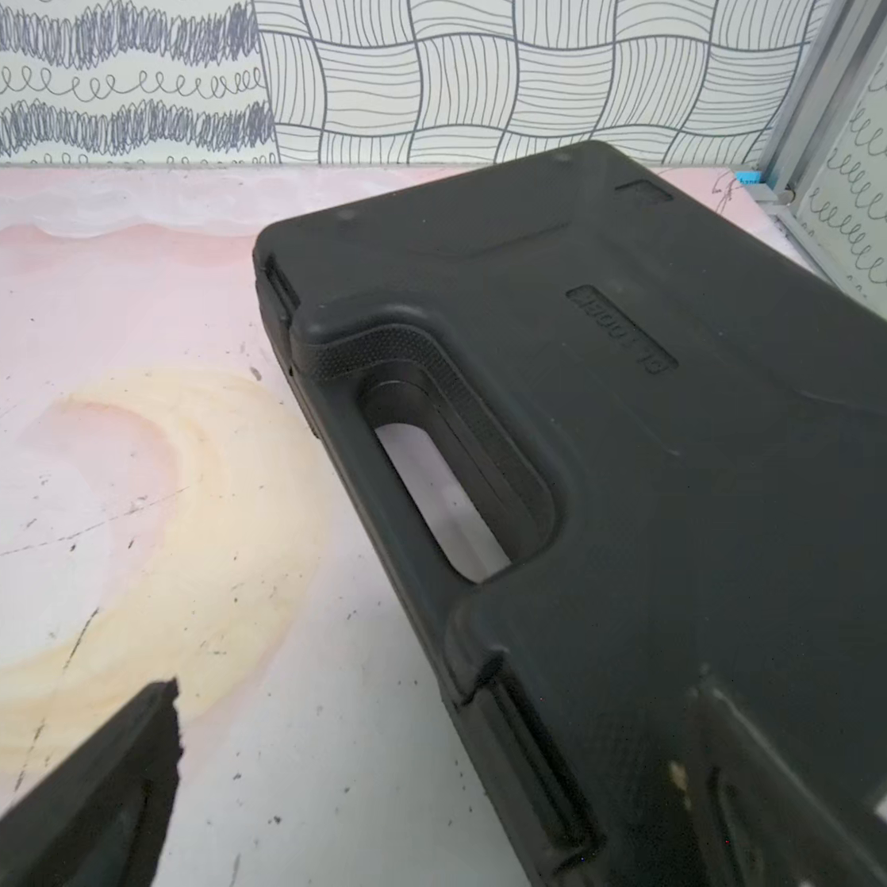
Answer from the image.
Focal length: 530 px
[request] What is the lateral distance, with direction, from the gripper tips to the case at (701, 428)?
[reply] 0.079 m right
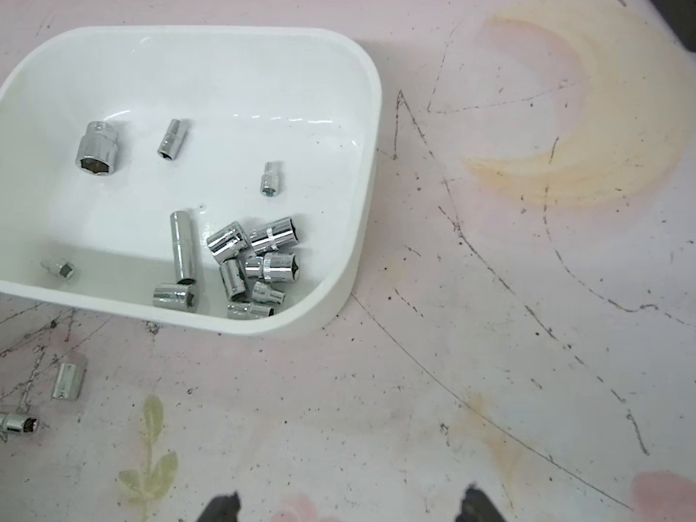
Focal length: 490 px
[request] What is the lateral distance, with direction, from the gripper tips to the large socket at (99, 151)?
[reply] 0.168 m left
